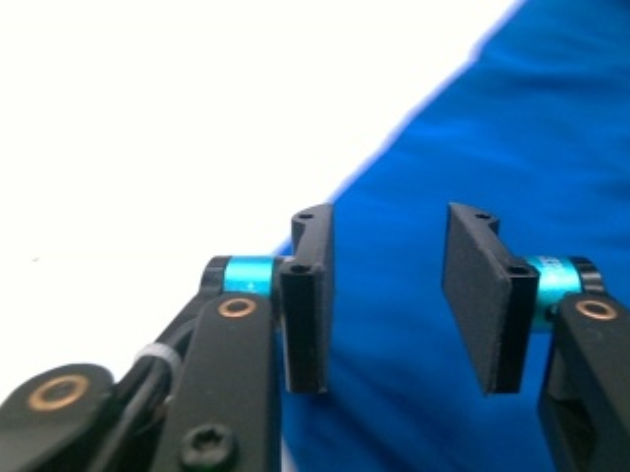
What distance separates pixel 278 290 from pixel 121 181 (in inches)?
6.56

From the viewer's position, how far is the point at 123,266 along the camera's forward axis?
0.624 ft

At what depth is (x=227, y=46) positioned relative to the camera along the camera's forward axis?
281 mm

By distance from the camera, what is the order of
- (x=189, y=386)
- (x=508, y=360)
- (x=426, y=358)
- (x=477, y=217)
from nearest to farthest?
1. (x=189, y=386)
2. (x=508, y=360)
3. (x=477, y=217)
4. (x=426, y=358)

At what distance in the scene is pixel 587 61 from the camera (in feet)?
0.706

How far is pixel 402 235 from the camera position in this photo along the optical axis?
6.88 inches

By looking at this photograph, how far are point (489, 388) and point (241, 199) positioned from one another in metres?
0.144

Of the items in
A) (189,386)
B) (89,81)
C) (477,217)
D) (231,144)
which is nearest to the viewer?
(189,386)

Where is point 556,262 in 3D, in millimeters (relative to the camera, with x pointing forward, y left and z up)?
(83, -49, -5)

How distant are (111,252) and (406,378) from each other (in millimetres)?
138

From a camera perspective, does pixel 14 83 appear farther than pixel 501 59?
Yes

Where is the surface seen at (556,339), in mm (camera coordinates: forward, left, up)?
(71, -42, -18)

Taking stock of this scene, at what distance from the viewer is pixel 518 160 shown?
189 millimetres

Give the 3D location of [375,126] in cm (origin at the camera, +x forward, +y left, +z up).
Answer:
(21.5, -3.1, 5.6)

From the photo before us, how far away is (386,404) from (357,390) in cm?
1.1

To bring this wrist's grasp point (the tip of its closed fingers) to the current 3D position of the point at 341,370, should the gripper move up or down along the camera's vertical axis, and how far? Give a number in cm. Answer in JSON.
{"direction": "down", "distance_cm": 4.4}

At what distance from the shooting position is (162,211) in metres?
0.205

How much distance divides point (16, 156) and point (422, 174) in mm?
218

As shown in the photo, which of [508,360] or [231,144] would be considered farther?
[231,144]

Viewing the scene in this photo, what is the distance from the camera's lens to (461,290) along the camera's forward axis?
10.2 cm

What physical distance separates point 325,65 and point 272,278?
19.9 centimetres

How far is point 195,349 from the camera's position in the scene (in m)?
0.065

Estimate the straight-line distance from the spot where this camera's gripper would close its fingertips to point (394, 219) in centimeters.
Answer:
7.2

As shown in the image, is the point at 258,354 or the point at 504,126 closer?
the point at 258,354

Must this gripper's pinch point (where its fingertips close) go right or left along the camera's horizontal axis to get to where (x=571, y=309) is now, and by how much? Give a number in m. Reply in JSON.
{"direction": "right", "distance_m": 0.025}

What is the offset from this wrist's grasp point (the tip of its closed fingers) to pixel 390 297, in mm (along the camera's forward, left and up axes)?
(49, -9, -21)

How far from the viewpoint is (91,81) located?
0.279m
